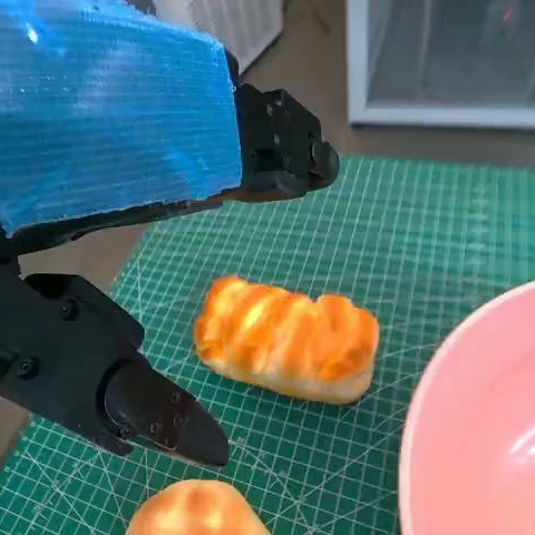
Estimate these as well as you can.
Do you know how wide the long golden bread loaf is? Answer in cm.
=> 5.8 cm
What's the biggest dimension of the long golden bread loaf? Answer in cm.
=> 10.8 cm
Tell me how far into the scene the long golden bread loaf sits, measured from the camera. Answer in cm.
=> 24.4 cm
